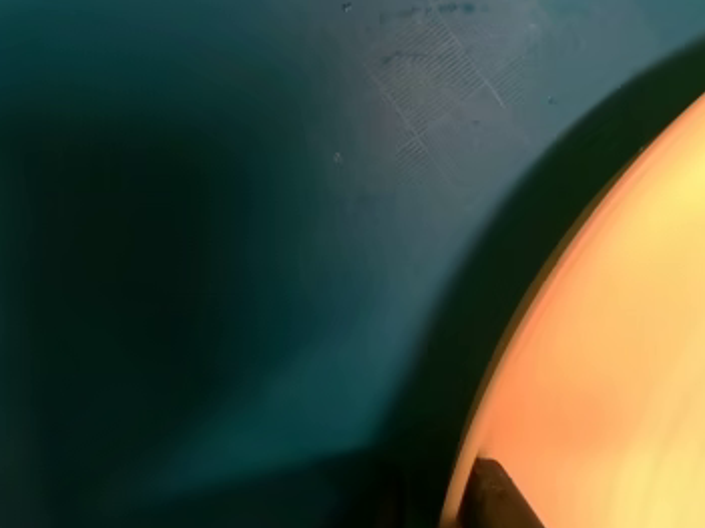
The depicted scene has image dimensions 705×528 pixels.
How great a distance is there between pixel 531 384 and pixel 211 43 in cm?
6.3

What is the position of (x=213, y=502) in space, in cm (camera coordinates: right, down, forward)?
(-1.9, 3.3, 9.4)

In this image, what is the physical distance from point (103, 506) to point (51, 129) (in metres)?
0.05

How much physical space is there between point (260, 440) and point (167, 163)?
4.0 centimetres

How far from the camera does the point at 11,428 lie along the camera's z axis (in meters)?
0.09

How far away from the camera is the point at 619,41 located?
9.1 cm

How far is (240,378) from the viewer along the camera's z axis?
92 mm

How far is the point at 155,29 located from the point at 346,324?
0.148 feet

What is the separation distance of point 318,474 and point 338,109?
0.169 feet

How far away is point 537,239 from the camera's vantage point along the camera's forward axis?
0.09 meters

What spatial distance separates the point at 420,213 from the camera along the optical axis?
0.300 ft

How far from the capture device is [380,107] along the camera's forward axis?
0.09 metres

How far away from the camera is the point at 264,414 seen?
93 millimetres

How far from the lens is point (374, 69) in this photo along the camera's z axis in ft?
0.29

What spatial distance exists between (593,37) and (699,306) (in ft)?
0.14

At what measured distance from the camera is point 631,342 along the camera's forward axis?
94mm

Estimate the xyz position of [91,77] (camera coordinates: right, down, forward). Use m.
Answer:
(-0.031, -0.023, 0.084)

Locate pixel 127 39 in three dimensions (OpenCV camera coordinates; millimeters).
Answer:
(-27, -28, 83)
